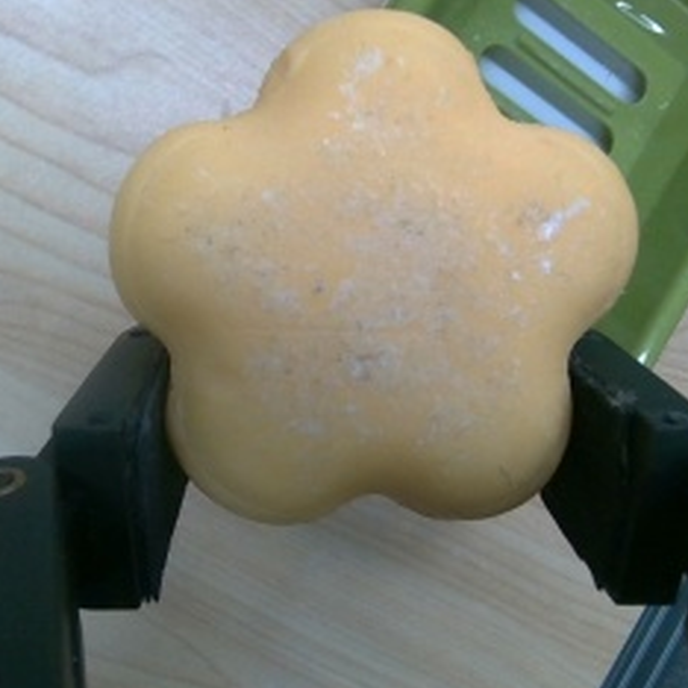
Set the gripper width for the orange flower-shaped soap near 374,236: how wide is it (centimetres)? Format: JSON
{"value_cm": 6}
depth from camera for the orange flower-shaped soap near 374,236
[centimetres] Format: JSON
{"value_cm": 7}
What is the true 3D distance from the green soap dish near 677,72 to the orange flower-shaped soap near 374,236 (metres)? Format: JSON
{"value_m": 0.15}
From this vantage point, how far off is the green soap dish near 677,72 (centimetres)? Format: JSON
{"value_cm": 17}
